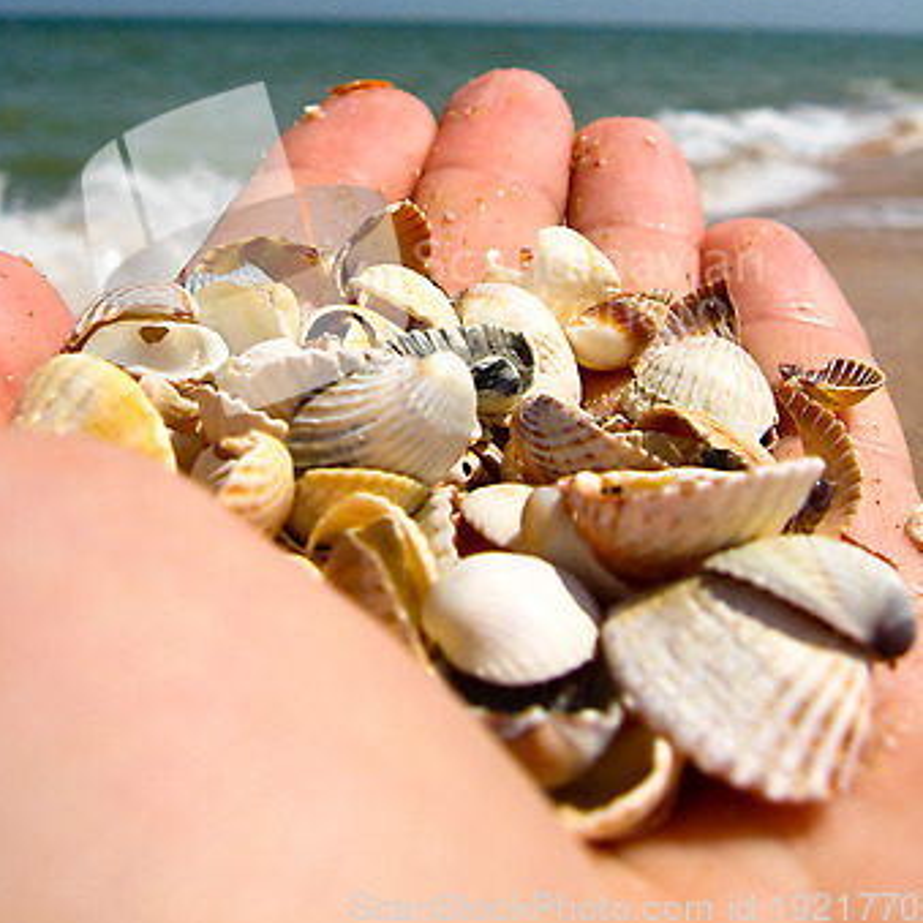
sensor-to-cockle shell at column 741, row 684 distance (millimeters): 143
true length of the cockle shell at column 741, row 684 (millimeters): 25
